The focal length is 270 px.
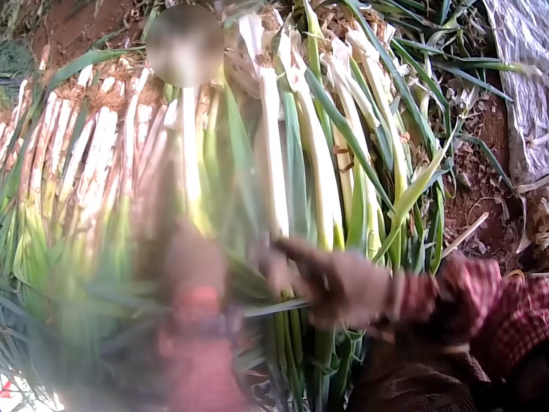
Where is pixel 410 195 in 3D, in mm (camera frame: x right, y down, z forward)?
(221, -19, 401)

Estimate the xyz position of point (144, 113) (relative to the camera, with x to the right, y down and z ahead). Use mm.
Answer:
(-258, -191, 484)

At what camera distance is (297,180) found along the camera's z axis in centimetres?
43.2

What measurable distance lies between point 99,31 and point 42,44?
115.6 cm

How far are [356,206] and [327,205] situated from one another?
67mm

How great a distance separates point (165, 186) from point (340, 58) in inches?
15.77

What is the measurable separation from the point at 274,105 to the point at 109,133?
34.1 cm

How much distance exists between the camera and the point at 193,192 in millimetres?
406

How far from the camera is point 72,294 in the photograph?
1.363ft

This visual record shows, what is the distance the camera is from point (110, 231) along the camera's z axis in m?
0.457

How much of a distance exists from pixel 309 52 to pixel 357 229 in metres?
0.340

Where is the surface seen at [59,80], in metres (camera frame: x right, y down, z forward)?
(-0.470, -0.295, 0.423)

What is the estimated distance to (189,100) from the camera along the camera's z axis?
1.484ft

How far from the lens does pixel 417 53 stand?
2.409 ft

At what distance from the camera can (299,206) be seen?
429 mm

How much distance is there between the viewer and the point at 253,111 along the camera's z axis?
46.0 cm

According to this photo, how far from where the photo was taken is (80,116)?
1.574 ft
